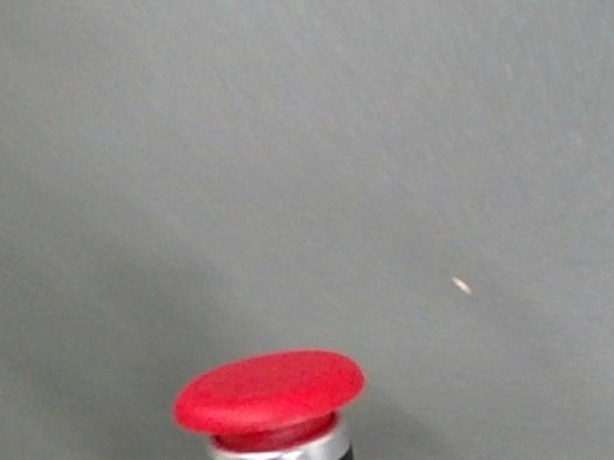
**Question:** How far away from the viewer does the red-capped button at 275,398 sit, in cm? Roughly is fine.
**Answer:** 14 cm or so.

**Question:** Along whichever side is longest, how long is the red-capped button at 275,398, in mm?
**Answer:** Looks like 38 mm.

